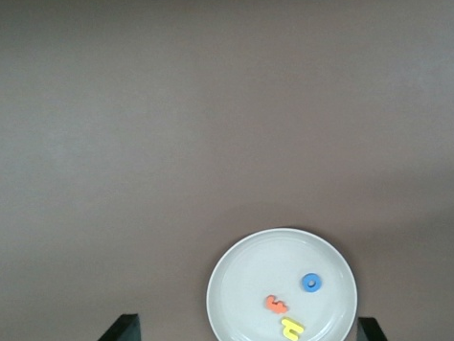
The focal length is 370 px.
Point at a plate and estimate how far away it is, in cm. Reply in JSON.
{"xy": [281, 298], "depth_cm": 50.7}
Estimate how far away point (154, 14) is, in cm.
46.4
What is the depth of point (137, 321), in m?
0.152
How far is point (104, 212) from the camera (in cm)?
49.3
